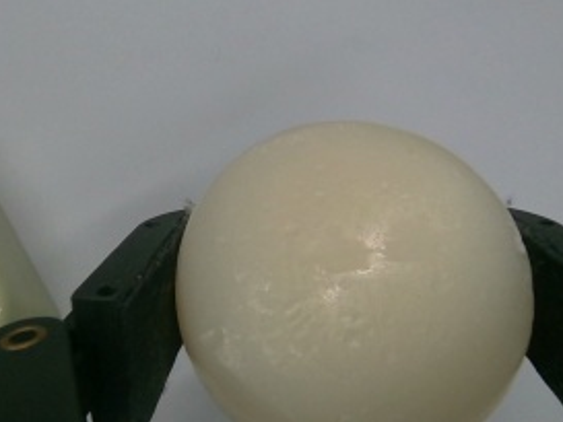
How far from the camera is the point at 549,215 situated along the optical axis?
18.0cm

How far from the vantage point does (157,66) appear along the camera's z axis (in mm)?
221

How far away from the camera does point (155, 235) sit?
8.6cm

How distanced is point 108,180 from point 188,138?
0.038 m

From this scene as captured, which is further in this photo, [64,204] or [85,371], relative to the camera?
[64,204]

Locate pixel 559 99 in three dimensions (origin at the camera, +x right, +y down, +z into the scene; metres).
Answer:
(0.133, -0.053, 0.208)

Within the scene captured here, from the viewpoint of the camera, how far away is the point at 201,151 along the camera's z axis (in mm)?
198

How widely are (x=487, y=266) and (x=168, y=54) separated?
0.648 feet

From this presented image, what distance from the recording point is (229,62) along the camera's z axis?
221 millimetres

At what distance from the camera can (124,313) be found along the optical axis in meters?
0.066

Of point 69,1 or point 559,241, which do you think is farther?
point 69,1

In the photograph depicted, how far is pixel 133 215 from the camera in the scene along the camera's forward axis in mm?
183

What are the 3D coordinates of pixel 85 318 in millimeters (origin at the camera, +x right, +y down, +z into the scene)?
(-29, 16, 67)

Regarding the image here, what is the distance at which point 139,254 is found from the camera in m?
0.079

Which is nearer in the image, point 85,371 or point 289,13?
point 85,371

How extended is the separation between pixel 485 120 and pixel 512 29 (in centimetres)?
6.6

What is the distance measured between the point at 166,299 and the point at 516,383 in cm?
13.2
